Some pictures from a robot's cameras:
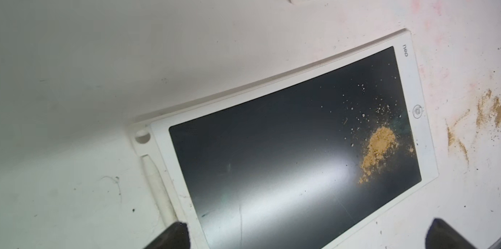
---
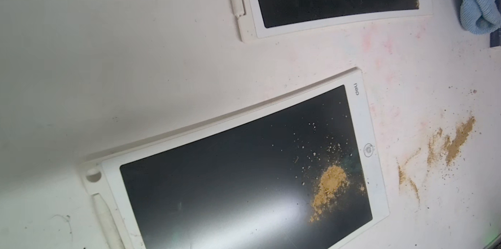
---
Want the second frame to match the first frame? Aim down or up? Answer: Down.
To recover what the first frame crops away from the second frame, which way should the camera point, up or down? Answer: Up.
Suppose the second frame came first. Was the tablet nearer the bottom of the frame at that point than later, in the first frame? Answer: Yes.
